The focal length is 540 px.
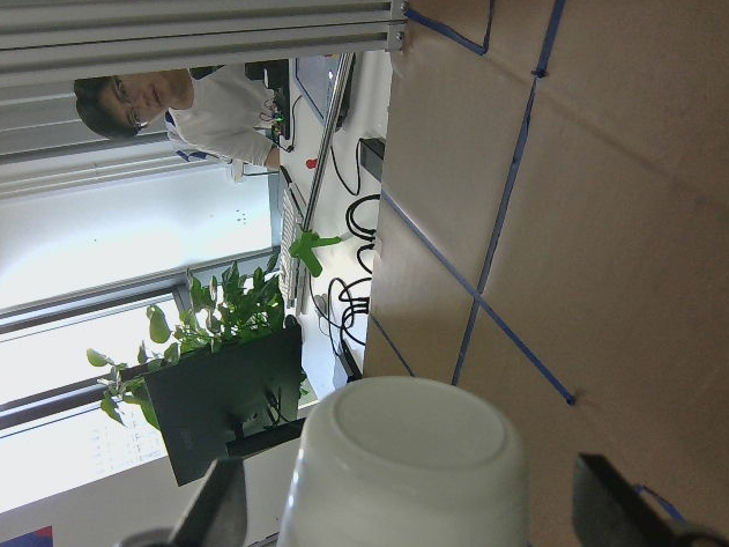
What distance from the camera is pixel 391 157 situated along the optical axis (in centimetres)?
71.3

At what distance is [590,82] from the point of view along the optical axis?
15.88 inches

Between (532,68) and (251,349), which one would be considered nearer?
(532,68)

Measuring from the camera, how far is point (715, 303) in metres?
0.357

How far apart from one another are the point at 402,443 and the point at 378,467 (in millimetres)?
11

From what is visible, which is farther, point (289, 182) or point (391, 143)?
point (289, 182)

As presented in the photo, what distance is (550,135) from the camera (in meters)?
0.452

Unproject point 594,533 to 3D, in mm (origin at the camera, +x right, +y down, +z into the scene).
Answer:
(56, 64, 131)

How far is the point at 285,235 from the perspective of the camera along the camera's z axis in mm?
1454

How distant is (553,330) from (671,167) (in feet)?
0.640

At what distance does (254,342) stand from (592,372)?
74.1 centimetres

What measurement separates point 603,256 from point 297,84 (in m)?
0.837

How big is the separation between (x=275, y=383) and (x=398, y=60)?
78.5 centimetres

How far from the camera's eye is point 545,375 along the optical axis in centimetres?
53.4

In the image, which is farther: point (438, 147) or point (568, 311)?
point (438, 147)

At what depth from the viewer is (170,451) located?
1185mm

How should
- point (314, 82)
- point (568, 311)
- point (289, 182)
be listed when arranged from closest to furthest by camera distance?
point (568, 311), point (314, 82), point (289, 182)

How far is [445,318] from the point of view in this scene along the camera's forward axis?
2.256 ft

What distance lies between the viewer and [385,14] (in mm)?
570

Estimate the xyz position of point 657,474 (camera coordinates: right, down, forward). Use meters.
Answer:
(0.240, 0.164, 0.436)

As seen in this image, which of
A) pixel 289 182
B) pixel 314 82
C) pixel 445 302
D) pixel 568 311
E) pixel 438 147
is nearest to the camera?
pixel 568 311

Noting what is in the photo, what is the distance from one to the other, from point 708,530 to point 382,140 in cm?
66.8

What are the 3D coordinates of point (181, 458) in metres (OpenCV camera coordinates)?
(-0.414, 0.419, 1.219)
